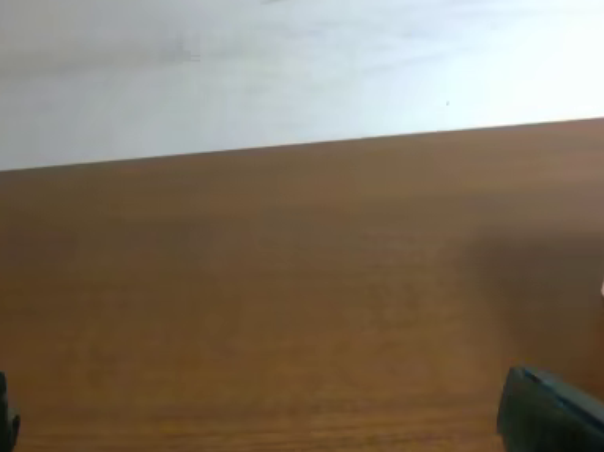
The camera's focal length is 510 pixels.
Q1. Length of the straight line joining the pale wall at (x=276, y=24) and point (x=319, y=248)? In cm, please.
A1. 26.9 cm

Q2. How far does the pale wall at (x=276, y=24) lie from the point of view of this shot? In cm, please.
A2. 55.0 cm

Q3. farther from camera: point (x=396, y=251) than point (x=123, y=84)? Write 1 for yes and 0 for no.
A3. 0

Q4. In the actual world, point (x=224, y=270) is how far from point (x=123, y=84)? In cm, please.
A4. 30.0 cm

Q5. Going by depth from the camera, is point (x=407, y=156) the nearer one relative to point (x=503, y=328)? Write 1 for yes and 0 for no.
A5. 0

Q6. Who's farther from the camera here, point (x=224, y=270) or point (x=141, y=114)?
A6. point (x=141, y=114)

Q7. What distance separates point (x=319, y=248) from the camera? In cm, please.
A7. 43.1 cm

